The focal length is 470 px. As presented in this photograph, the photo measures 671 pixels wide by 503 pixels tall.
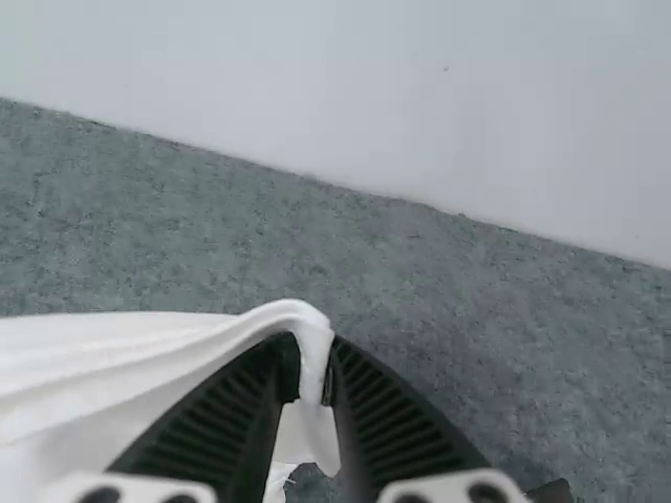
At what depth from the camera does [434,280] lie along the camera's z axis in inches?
15.19

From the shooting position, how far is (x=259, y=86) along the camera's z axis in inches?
14.51

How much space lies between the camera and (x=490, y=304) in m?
0.384

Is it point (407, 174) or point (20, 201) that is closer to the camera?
point (20, 201)

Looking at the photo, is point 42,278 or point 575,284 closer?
point 42,278

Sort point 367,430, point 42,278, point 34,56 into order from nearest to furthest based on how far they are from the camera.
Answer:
1. point 367,430
2. point 42,278
3. point 34,56

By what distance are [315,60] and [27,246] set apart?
0.240 m

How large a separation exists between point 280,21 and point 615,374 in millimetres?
365

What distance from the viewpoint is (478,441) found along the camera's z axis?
1.042 feet

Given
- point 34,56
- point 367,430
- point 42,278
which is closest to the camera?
point 367,430

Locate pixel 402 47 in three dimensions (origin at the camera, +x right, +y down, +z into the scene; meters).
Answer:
(0.040, -0.143, 0.332)

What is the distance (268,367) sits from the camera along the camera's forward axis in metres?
0.109

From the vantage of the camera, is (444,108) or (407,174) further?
(407,174)

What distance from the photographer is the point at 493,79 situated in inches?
13.50

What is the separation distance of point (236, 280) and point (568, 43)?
28.1 cm

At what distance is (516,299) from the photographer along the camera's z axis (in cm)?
39.2

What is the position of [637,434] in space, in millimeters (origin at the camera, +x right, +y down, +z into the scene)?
(214, 134, 346)

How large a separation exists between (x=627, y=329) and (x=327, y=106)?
12.25 inches

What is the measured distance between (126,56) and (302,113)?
138 mm

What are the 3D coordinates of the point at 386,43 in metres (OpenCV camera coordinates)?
(0.029, -0.146, 0.331)

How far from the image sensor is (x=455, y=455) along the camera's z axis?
0.083 meters

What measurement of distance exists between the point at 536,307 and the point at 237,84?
30.1 centimetres

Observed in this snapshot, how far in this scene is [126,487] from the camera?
0.069m
